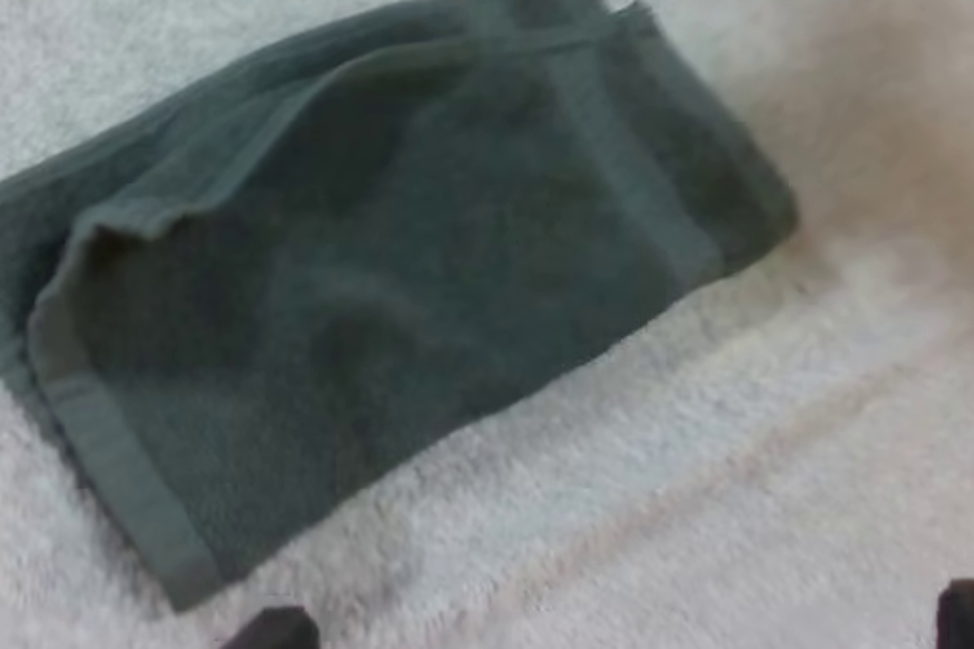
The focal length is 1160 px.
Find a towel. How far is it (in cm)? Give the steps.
Position in the image: (382, 252)
Edges: (250, 55), (474, 419)
Apparent span = √((474 - 250)² + (419 - 55)²) = 427 px
Physical span ≈ 12.7 cm
Distance from the camera = focal length × physical span / apparent span = 1160 × 12.7 / 427 = 34.5 cm
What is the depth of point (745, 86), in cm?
47.2
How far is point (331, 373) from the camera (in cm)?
32.2
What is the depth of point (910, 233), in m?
0.488
